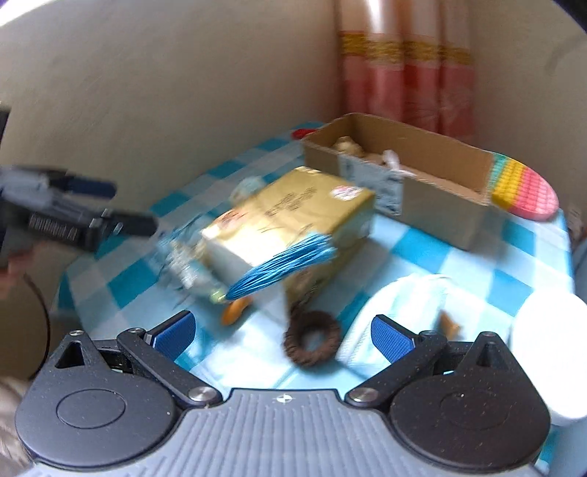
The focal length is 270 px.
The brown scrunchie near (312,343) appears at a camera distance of 20.4 centimetres.
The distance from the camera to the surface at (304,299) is 21.2 centimetres.
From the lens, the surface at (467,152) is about 28.8 centimetres away.
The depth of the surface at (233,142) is 46.5 centimetres.
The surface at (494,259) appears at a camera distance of 23.9 centimetres.
